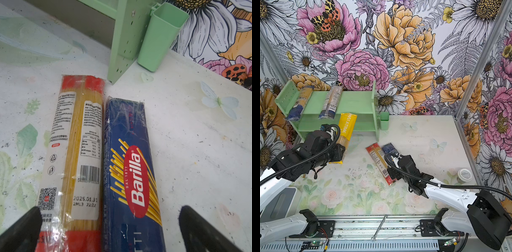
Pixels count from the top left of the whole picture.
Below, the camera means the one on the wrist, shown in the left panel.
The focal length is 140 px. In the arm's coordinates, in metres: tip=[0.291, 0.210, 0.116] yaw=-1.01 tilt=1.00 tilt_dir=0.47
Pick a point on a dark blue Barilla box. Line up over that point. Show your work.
Dark blue Barilla box: at (131, 163)
Going straight down, the gripper lands at: (98, 217)
Offset right in the image ≈ 0.040 m
Offset up in the image ≈ 0.058 m
Image right, in the arm's axes = (cos(yaw), sin(yaw)) = (cos(-1.01), sin(-1.01)) = (0.532, -0.847)
Image up, in the arm's axes = (-sin(yaw), cos(yaw)) = (0.847, 0.532)
Move = offset right · image right + offset up · image up = 0.040 · (0.532, -0.847) + 0.058 · (0.847, 0.532) = (0.070, -0.003) m
Goal = tip + move = (0.291, 0.210) + (0.070, -0.003) = (0.361, 0.207) m
Distance to move = √(0.070² + (-0.003)²) = 0.070 m
Already lined up (within 0.02 m)? 0.070 ≥ 0.02, so no
